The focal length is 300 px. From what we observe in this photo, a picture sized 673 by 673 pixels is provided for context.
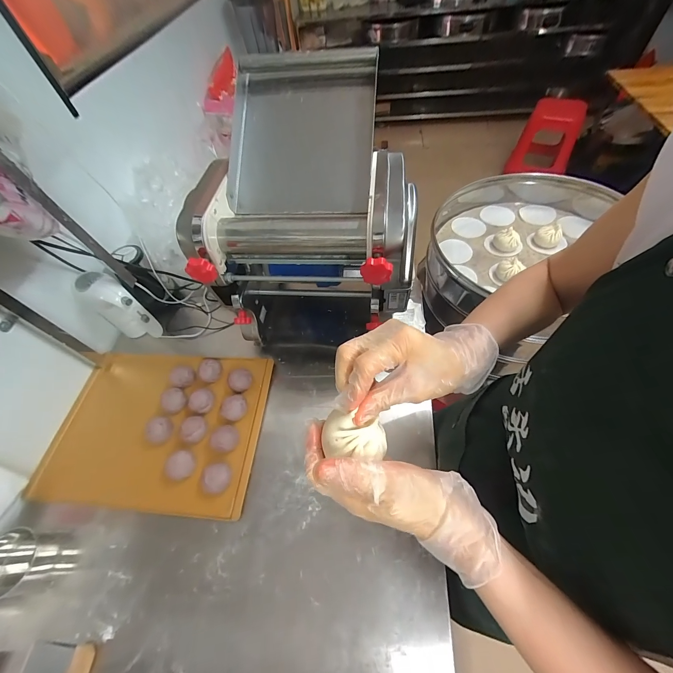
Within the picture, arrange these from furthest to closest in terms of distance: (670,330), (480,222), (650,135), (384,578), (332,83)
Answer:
1. (650,135)
2. (480,222)
3. (332,83)
4. (384,578)
5. (670,330)

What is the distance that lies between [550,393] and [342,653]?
490 millimetres

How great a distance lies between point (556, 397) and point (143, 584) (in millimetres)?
668

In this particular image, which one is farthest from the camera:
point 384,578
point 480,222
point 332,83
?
point 480,222

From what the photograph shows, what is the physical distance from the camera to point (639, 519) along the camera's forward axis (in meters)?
0.182

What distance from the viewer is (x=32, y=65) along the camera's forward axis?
58.0 centimetres

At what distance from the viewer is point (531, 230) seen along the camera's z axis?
0.856m

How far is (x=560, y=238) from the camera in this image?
79.7 cm

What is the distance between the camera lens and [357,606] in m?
0.466

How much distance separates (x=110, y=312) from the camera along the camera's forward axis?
0.706 metres

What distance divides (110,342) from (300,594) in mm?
709

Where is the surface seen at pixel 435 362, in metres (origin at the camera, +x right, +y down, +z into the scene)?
(0.083, 0.021, 0.251)

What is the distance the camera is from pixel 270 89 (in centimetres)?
58.5

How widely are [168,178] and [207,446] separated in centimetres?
75.6

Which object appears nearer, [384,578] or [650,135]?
[384,578]

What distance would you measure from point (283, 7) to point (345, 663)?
2.228 meters

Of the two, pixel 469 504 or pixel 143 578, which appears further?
pixel 143 578

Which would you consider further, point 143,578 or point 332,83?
point 332,83

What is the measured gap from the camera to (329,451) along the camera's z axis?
9.85 inches

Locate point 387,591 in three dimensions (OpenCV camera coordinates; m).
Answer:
(0.080, 0.402, 0.472)

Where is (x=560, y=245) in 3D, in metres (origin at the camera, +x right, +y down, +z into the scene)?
(0.603, -0.244, 0.804)

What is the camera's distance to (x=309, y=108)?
22.94 inches

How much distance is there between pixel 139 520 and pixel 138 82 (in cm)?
105.1
